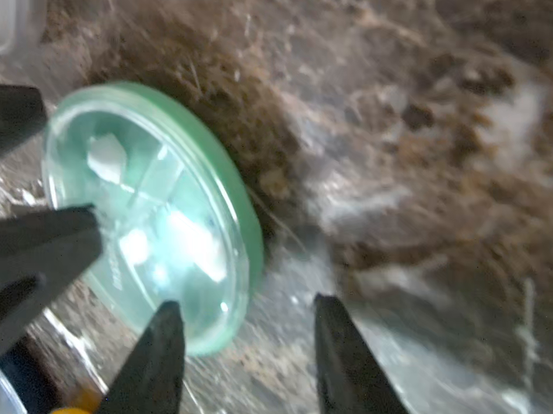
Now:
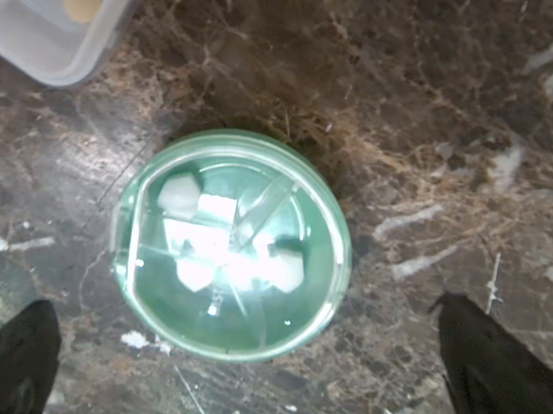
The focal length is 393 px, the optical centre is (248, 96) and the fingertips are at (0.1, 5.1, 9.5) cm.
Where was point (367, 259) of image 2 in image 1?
[319, 258]
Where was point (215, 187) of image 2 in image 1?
[134, 150]
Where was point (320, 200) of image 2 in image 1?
[190, 167]
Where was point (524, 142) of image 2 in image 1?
[541, 76]
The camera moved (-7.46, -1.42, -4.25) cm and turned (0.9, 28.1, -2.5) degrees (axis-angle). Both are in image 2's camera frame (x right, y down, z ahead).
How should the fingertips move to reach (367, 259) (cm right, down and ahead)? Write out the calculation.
In image 1: (319, 258)
Lens distortion: small
Without the rotation = (319, 258) rotated by (-0.9, -28.1, 2.5) degrees = (113, 270)
Disparity in x = 113 - 367 = -254 px
Pixels from centre = 113 - 248 = -135 px
Depth = (focal length * move right - pixels from centre * move ahead) / disparity = (393 * (-7.46) - (-135) * (-4.25)) / (-254) = (-2931.78 - 573.75) / (-254) = -3505.53 / (-254) = 13.8 cm
Right of the camera ~ 4.2 cm
Down from the camera ~ 5.4 cm
From the fingertips = (right, down, depth) - fingertips = (4.2, 5.4, 13.8) - (0.1, 5.1, 9.5) = (4.1, 0.3, 4.3) cm
Between the fingers? no
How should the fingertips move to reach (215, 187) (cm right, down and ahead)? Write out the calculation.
In image 1: (134, 150)
Lens distortion: small
Without the rotation = (134, 150) rotated by (-0.9, -28.1, 2.5) degrees = (-140, 164)
Disparity in x = -140 - 215 = -355 px
Pixels from centre = -140 - 248 = -388 px
Depth = (focal length * move right - pixels from centre * move ahead) / disparity = (393 * (-7.46) - (-388) * (-4.25)) / (-355) = (-2931.78 - 1649) / (-355) = -4580.78 / (-355) = 12.9 cm
Right of the camera ~ -1.1 cm
Down from the camera ~ 2.8 cm
From the fingertips = (right, down, depth) - fingertips = (-1.1, 2.8, 12.9) - (0.1, 5.1, 9.5) = (-1.2, -2.3, 3.4) cm
Between the fingers? no
